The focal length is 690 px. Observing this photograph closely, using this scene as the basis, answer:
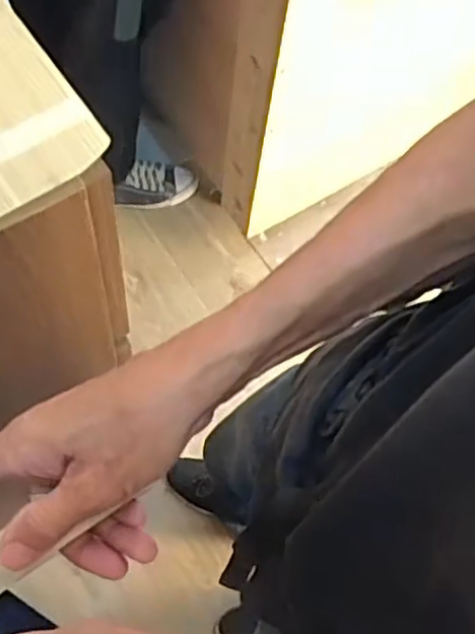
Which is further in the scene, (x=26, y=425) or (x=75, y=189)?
(x=75, y=189)

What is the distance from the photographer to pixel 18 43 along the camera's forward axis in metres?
0.568

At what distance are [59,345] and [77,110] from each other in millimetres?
259

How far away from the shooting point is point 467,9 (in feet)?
4.669

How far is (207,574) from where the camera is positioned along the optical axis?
4.356ft

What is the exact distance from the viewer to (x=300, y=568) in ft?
1.293

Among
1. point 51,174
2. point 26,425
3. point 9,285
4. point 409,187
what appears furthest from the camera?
point 9,285

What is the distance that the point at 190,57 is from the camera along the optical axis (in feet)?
4.413

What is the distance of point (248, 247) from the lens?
5.311 feet

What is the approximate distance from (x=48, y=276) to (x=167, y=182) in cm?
115.8

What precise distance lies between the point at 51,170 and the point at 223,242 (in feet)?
3.612

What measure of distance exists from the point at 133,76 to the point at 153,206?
1.317 ft

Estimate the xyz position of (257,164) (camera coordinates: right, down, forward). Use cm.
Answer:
(2.9, -27.4, 135.8)

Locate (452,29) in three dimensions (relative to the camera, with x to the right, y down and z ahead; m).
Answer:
(0.398, -0.532, 1.466)

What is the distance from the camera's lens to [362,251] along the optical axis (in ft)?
1.081

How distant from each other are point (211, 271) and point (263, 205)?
0.622 ft

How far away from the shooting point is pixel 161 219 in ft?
5.354

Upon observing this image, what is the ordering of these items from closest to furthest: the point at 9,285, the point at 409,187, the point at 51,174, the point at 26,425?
the point at 26,425
the point at 409,187
the point at 51,174
the point at 9,285

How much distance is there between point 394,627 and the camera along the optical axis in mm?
336

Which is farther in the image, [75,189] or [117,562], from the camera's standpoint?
[75,189]

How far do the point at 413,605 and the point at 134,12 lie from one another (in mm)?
1095

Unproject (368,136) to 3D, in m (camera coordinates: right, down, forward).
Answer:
(0.269, -0.370, 1.581)

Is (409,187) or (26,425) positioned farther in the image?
(409,187)
